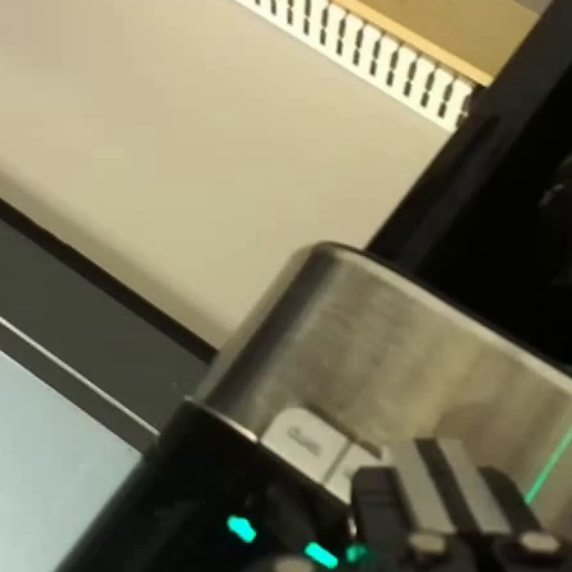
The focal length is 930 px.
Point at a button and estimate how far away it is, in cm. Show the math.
Pixel: (298, 438)
Edge pixels: (274, 420), (334, 461)
Apparent size = sqrt((334 - 274)^2 + (461 - 420)^2) = 73 px
Physical size: about 1.5 cm
Distance = focal length * physical size / apparent size = 930 * 1.5 / 73 = 19.1 cm
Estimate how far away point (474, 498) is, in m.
0.15
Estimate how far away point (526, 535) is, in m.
0.13
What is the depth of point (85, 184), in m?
0.56
